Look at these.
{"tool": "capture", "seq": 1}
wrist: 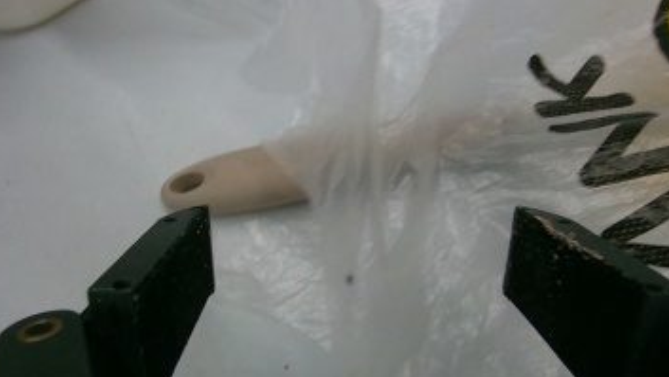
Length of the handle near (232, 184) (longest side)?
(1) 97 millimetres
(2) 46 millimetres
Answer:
2
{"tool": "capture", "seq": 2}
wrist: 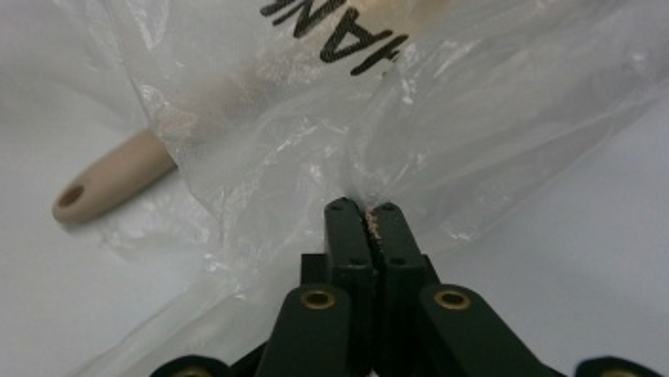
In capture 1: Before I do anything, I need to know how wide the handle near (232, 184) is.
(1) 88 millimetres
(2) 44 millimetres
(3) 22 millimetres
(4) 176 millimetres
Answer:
3
